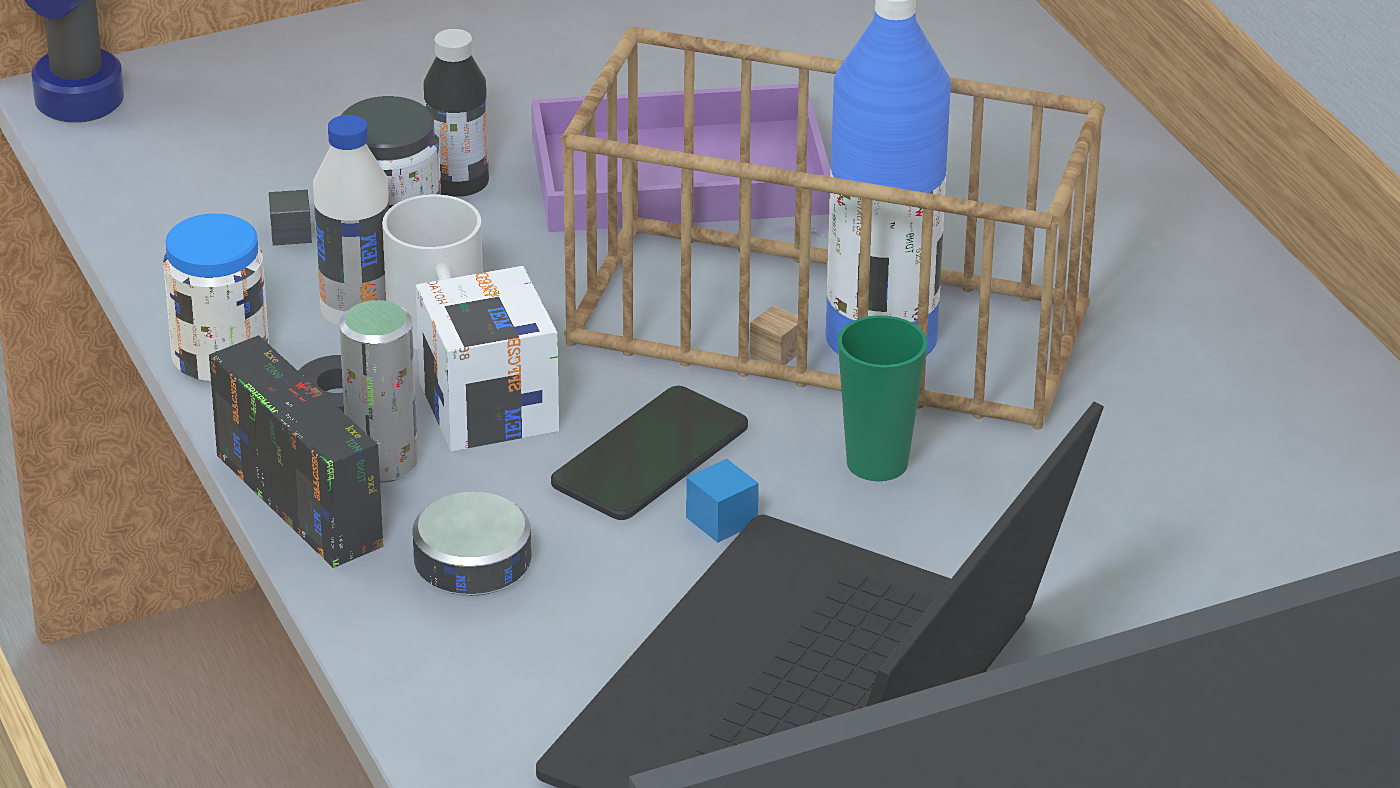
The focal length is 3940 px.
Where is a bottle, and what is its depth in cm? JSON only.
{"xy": [349, 220], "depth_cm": 303.2}
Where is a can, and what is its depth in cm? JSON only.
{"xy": [381, 382], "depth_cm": 287.3}
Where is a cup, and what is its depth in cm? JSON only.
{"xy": [880, 393], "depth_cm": 288.0}
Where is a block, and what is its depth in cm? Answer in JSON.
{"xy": [774, 336], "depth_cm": 303.9}
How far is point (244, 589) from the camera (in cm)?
381.6
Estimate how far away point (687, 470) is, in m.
2.937
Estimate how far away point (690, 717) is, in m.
2.701
